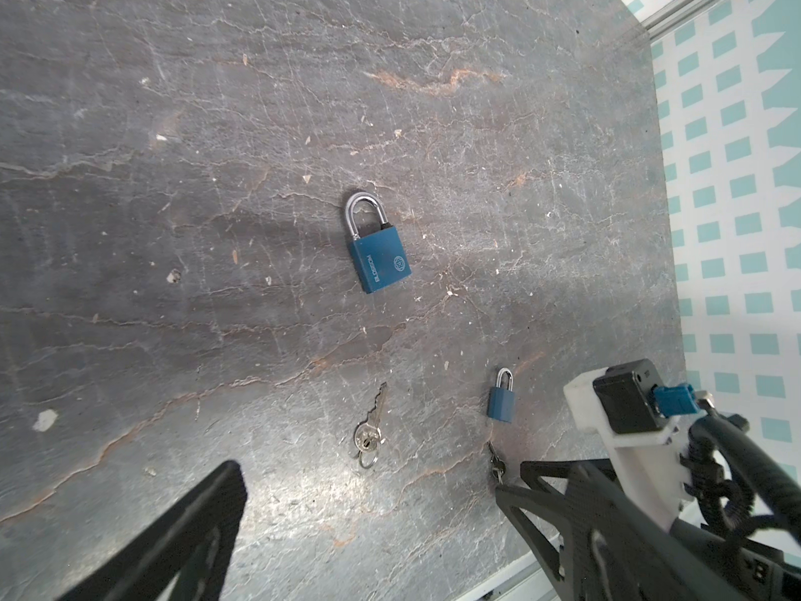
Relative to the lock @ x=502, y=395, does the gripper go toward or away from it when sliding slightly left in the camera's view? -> away from
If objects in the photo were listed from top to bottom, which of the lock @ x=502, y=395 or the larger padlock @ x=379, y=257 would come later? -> the lock
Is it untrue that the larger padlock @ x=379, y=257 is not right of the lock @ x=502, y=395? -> no
